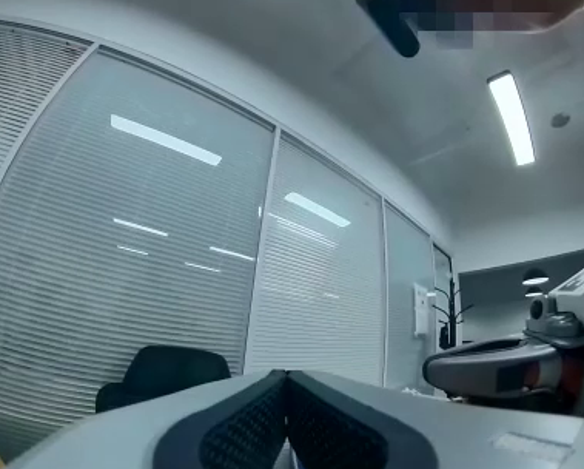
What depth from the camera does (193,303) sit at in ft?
2.738

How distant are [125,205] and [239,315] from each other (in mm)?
642

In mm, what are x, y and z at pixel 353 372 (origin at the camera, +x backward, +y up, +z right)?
(-1221, -813, 378)

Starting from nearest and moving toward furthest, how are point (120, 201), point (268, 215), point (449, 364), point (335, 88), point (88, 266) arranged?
1. point (449, 364)
2. point (88, 266)
3. point (120, 201)
4. point (268, 215)
5. point (335, 88)

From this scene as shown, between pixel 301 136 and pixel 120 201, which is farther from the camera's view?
pixel 301 136

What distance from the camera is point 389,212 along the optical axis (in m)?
1.944

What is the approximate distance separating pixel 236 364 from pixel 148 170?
2.932 ft

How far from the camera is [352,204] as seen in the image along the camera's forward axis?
64.05 inches

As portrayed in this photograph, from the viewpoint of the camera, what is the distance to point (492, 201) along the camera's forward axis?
8.970ft

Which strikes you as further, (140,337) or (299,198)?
(299,198)

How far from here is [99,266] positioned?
2.174 ft

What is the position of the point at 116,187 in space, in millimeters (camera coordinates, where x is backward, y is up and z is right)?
(-766, 198, -675)

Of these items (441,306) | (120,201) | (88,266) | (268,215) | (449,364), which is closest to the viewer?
(449,364)

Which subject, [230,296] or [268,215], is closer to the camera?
[230,296]

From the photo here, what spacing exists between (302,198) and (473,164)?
2.670 meters

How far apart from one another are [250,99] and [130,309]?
4.209ft

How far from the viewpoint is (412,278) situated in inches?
76.30

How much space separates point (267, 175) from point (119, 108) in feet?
2.580

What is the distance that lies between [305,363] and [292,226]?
711mm

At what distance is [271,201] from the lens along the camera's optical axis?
1.197 metres

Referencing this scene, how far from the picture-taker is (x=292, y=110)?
151.4 centimetres

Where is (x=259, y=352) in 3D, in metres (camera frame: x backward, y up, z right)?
(-0.921, -0.511, -0.138)

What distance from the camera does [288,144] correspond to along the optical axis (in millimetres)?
1403
